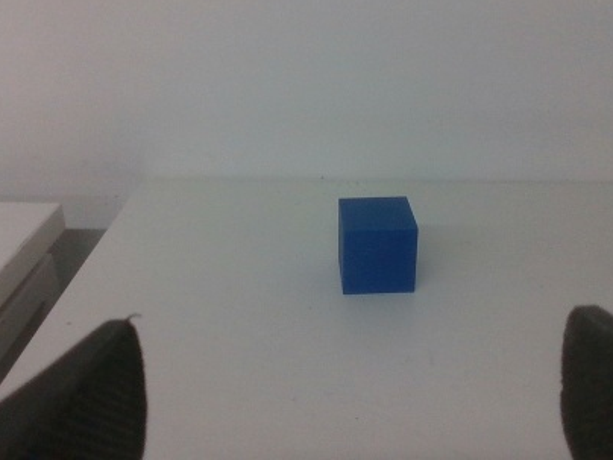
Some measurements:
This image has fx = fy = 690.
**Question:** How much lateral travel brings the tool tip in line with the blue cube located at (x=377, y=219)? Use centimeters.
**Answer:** 2.7 cm right

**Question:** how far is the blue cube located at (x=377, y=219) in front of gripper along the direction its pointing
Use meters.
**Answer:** 0.316 m

